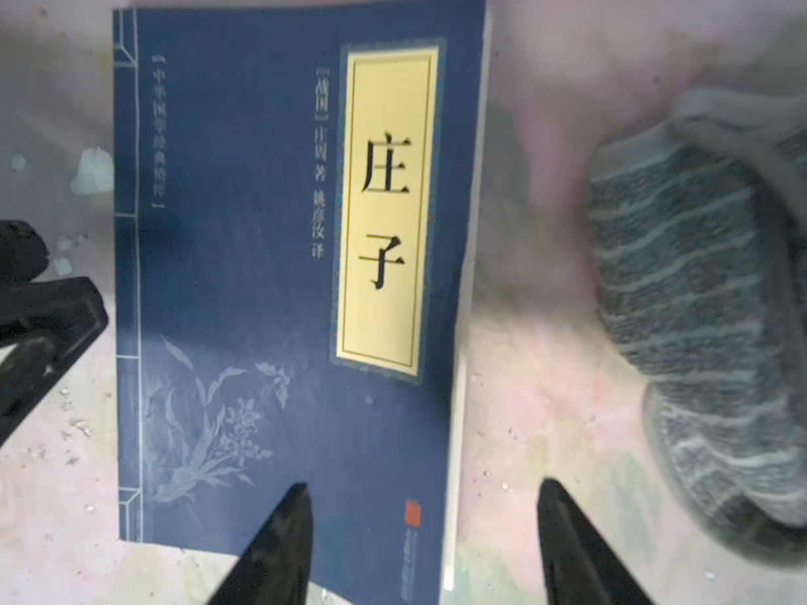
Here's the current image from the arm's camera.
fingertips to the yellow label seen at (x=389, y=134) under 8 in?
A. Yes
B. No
A
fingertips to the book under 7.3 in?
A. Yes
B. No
A
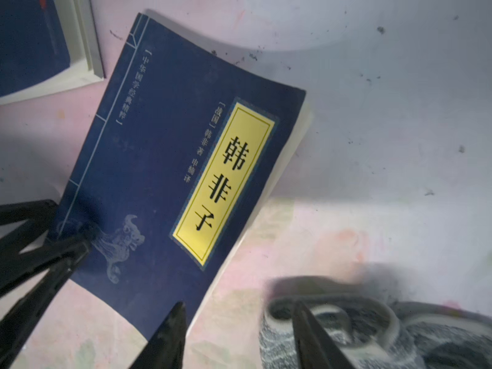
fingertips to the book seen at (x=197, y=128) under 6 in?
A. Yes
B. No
A
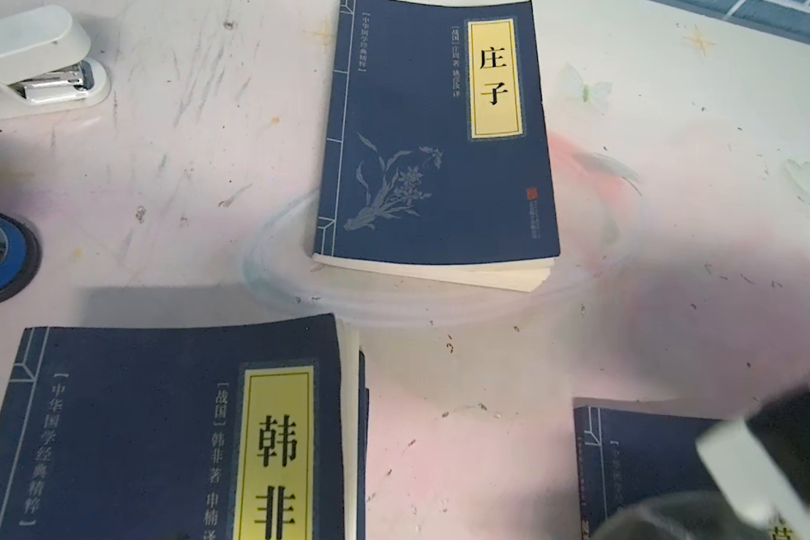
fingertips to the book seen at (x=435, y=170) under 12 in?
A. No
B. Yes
B
